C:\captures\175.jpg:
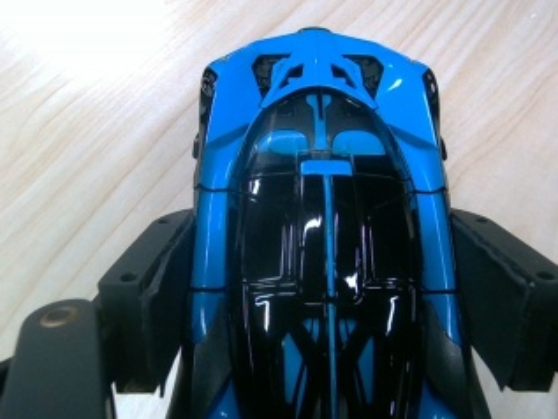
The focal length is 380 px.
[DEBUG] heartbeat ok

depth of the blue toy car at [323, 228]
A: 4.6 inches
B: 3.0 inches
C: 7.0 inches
B
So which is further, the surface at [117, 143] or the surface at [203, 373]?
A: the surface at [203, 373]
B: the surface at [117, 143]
B
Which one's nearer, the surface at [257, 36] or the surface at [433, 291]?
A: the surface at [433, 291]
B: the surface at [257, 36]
A
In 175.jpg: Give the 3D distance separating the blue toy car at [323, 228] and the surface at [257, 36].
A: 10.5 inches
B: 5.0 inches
B
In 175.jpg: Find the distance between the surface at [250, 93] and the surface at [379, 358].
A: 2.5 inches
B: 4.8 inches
A
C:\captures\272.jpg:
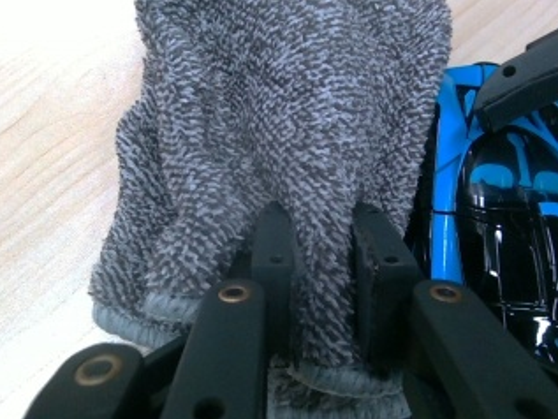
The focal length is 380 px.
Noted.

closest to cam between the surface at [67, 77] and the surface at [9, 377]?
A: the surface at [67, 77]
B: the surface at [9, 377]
B
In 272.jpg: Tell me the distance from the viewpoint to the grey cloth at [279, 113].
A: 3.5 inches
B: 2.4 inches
A
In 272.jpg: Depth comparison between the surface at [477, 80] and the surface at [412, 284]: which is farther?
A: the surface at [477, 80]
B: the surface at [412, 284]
A
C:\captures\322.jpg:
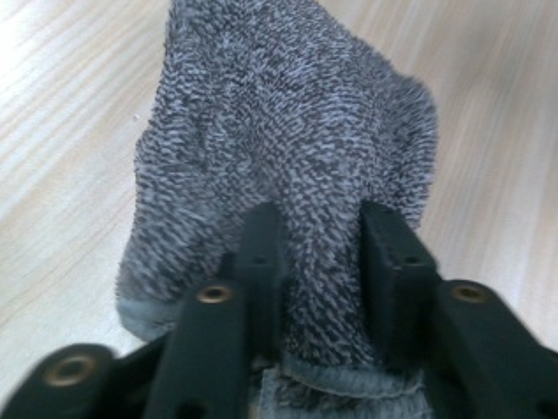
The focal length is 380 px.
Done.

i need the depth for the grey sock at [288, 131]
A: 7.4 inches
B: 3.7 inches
B
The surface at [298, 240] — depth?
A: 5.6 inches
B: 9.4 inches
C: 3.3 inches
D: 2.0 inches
C
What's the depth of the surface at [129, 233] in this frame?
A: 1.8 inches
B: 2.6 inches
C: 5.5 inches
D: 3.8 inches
C
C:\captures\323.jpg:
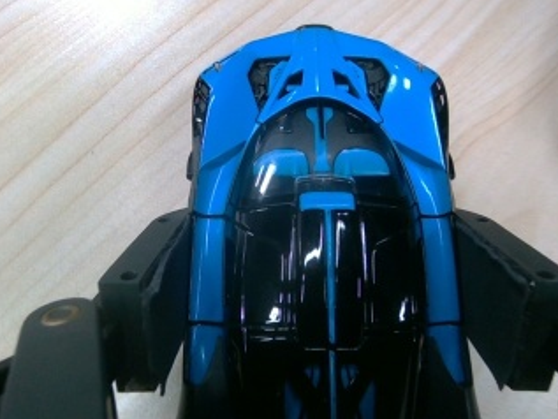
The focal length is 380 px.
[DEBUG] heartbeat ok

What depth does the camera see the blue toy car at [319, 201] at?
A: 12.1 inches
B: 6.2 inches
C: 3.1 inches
C
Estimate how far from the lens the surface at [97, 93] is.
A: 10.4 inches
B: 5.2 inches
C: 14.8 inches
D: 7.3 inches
B
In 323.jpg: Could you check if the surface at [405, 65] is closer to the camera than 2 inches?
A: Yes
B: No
B
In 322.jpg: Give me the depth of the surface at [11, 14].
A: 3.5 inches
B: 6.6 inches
B
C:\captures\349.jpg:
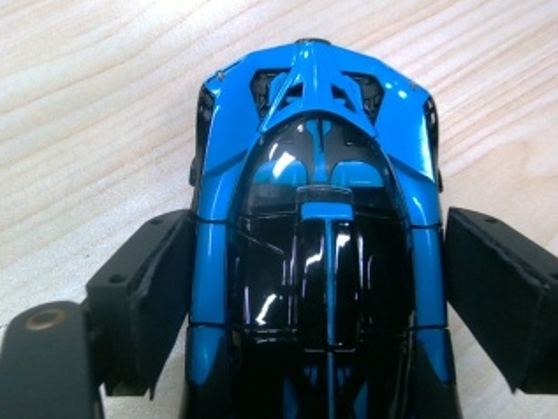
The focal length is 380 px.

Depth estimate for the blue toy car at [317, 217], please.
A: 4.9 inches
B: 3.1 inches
B
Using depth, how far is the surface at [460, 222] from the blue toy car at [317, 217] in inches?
1.2 inches
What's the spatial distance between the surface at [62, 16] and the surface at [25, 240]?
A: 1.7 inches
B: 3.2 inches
B
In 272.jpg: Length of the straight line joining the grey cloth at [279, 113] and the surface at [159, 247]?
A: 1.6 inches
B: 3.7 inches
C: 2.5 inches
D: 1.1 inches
A
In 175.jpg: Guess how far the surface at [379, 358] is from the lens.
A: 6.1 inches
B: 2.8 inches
B
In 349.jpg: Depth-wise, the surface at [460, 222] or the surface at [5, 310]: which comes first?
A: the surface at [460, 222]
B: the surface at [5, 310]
A
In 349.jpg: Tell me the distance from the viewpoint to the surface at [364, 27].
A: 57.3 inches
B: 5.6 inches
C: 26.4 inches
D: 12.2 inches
B
